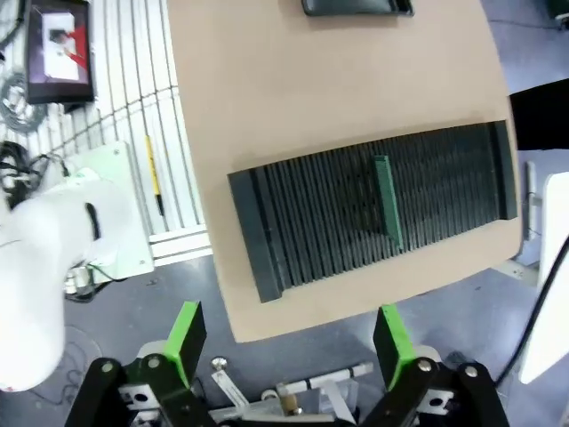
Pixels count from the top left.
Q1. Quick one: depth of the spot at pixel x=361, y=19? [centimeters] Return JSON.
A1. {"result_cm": 42.5}

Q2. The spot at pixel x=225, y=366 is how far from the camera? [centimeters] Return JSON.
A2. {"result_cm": 139.7}

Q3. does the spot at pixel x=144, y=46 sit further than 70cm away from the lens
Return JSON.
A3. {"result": false}

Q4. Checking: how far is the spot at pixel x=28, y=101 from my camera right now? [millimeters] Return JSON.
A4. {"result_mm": 370}

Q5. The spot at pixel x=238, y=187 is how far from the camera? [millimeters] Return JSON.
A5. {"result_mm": 391}

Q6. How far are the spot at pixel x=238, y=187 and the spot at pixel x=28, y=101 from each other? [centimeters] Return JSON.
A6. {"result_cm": 39.1}

